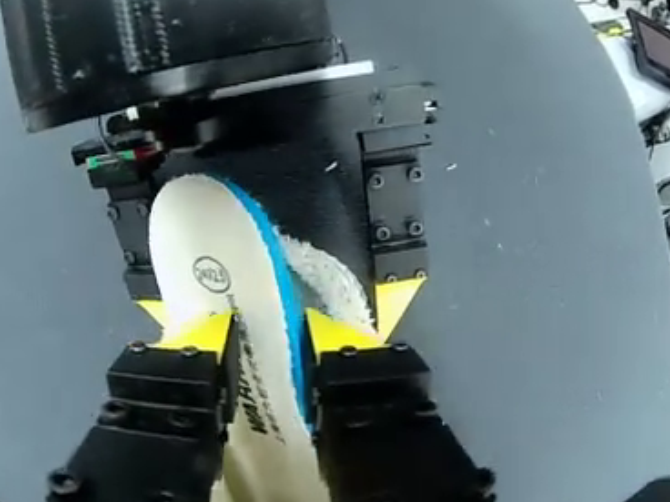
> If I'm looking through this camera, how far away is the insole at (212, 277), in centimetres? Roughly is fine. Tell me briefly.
In this image, the depth of the insole at (212, 277) is roughly 12 cm.
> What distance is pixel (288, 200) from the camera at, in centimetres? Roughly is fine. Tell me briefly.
The estimated depth of pixel (288, 200) from the camera is 18 cm.
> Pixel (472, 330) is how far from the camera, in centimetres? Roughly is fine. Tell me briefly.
Pixel (472, 330) has a depth from the camera of 18 cm.
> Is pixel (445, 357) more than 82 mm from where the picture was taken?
Yes.
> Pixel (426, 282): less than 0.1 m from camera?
No.
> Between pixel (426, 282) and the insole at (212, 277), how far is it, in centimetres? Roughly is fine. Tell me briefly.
The straight-line distance between the insole at (212, 277) and pixel (426, 282) is 10 cm.
